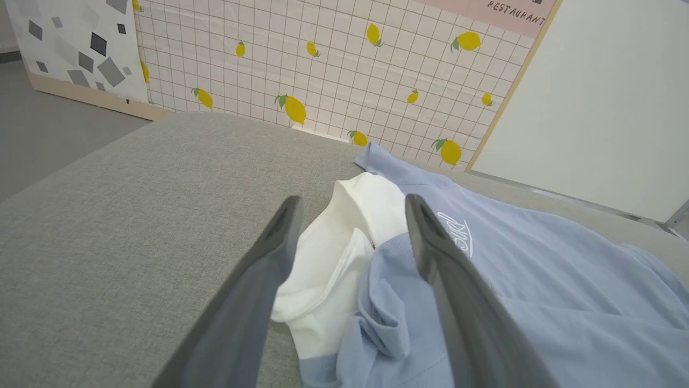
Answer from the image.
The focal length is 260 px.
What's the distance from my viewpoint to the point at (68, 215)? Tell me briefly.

Close to 22.4 cm.

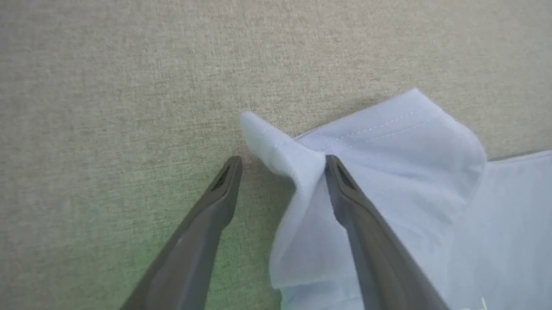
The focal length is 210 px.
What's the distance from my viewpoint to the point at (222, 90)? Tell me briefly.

Close to 10.0 cm.

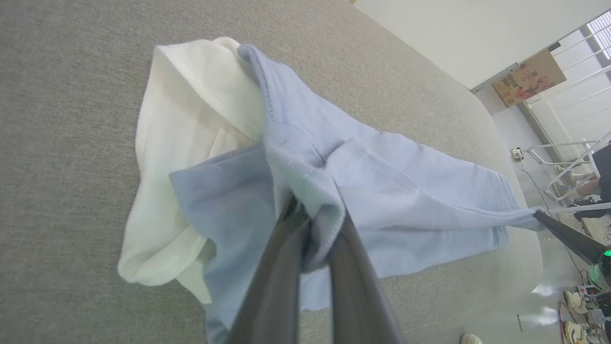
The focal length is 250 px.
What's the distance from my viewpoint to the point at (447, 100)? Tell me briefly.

Close to 45.9 cm.

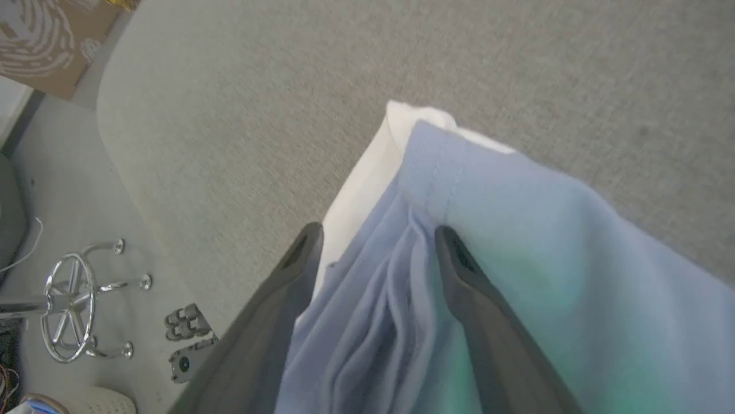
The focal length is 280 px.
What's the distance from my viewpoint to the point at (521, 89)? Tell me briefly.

Close to 11.7 cm.

